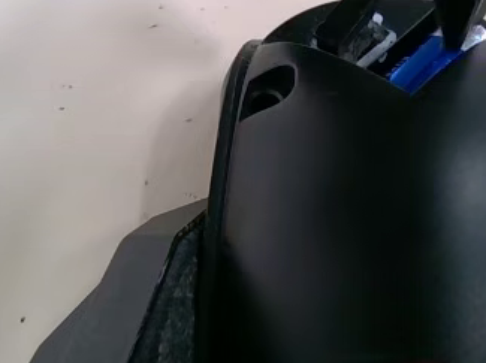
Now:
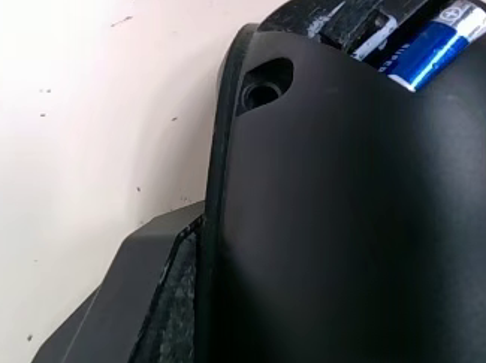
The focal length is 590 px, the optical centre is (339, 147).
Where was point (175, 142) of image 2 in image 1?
[187, 142]
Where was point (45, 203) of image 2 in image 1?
[54, 190]
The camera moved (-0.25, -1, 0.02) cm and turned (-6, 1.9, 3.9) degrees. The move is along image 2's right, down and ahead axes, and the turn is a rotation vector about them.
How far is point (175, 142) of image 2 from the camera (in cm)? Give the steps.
Match in image 1: (187, 142)
Lens distortion: small
Without the rotation = (187, 142) rotated by (6, -1.9, -3.9) degrees = (163, 91)
Shift in y = 91 - 142 = -51 px
Pixels from centre = 91 - 147 = -56 px
Depth = (focal length × move down - pixels from centre × move ahead) / shift = (590 × (-1) - (-56) × 0.02) / (-51) = (-590 - (-1.12)) / (-51) = -588.88 / (-51) = 11.5 cm
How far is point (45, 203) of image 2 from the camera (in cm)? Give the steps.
Match in image 1: (54, 190)
Lens distortion: small
Without the rotation = (54, 190) rotated by (6, -1.9, -3.9) degrees = (32, 149)
Shift in y = 149 - 203 = -54 px
Pixels from centre = 149 - 147 = 2 px
Depth = (focal length × move down - pixels from centre × move ahead) / shift = (590 × (-1) - 2 × 0.02) / (-54) = (-590 - 0.04) / (-54) = -590.04 / (-54) = 10.9 cm
